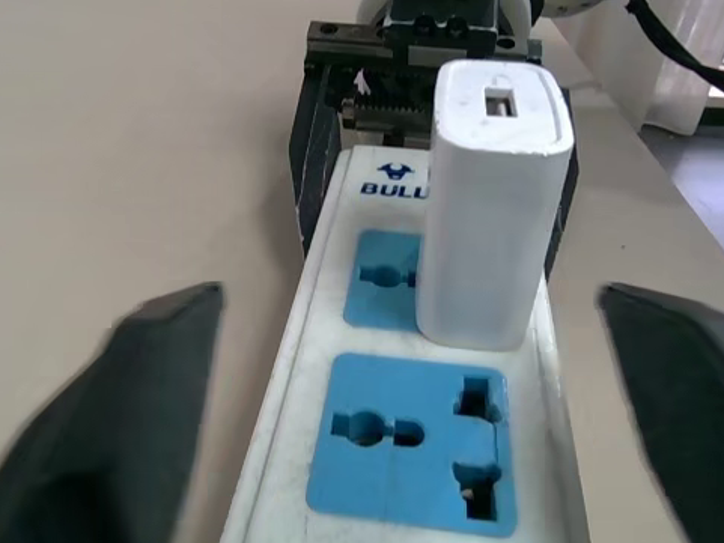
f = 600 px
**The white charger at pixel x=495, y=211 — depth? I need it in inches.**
4.1

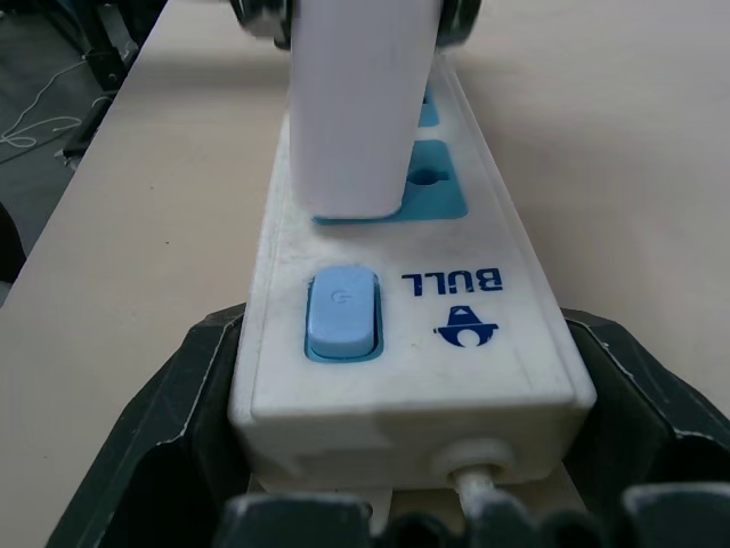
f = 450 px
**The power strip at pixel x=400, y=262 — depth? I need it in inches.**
3.3

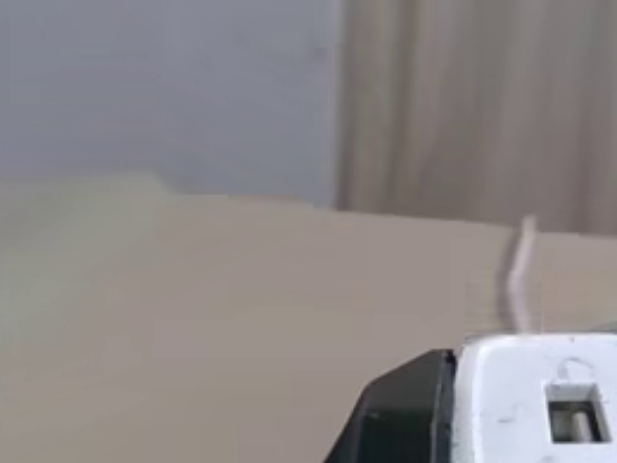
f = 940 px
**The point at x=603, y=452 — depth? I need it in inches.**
2.9

